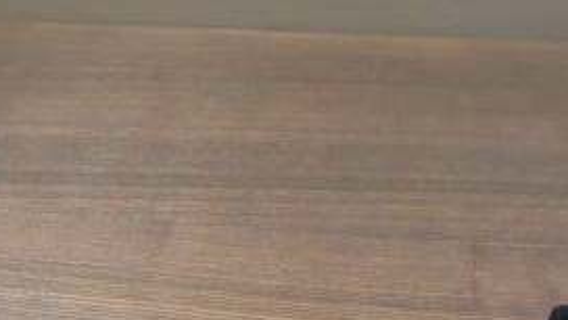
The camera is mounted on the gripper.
Which has the larger distance to the camera, the spot at pixel column 199, row 59 or the spot at pixel column 188, row 291? Tell me briefly.
The spot at pixel column 199, row 59 is the more distant one.

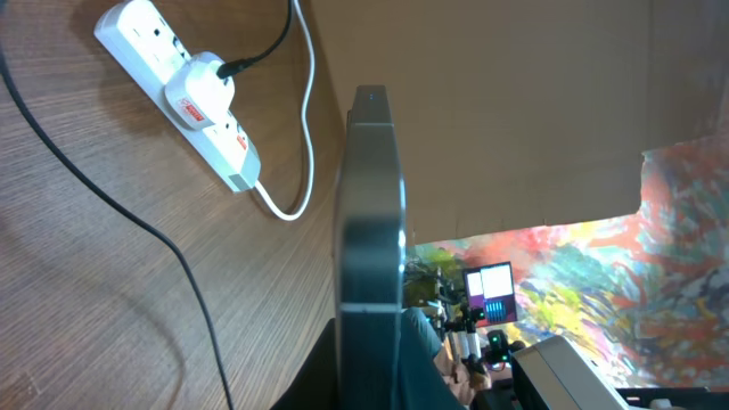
Which has the larger distance to the camera, the spot at pixel column 701, row 75 or the spot at pixel column 390, row 211? Tell me briefly.
The spot at pixel column 701, row 75 is the more distant one.

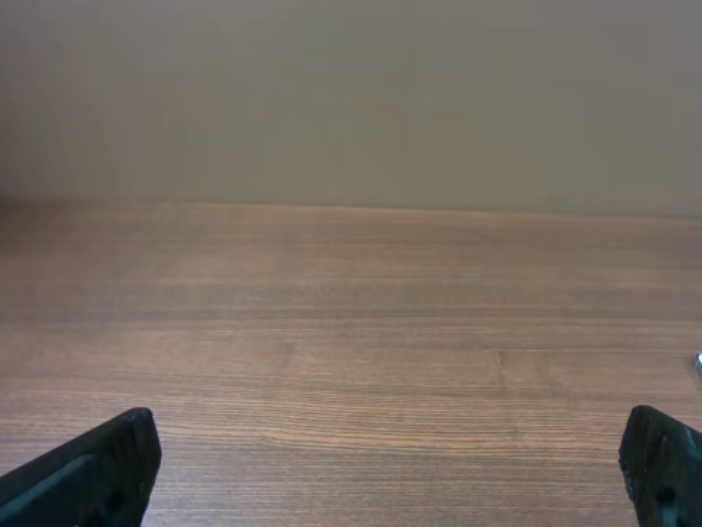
Which has the larger distance to the camera, the spot at pixel column 436, row 290 or the spot at pixel column 386, row 82? Tell me briefly.
The spot at pixel column 386, row 82 is the more distant one.

